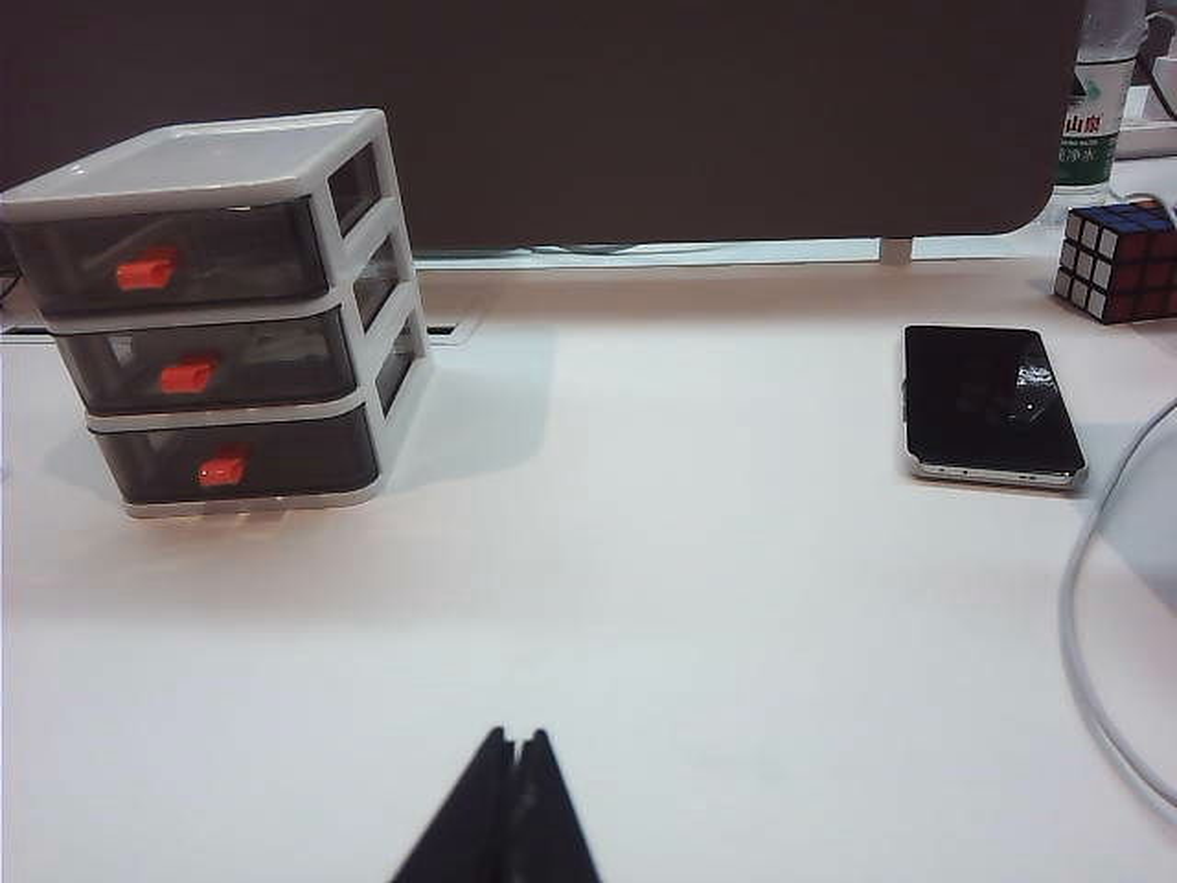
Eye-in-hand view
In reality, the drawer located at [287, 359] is 1.6 inches wide.
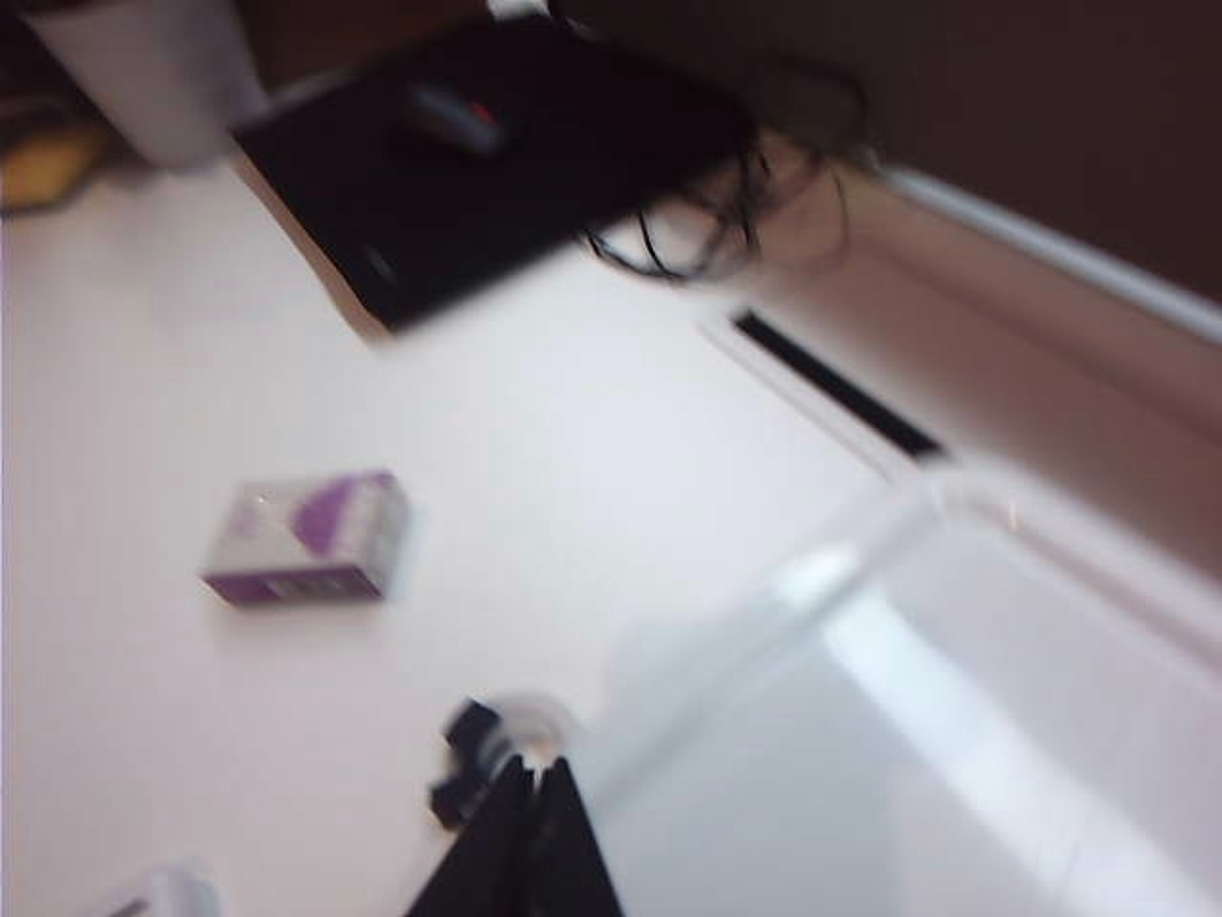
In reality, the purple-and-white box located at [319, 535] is 2.1 inches wide.
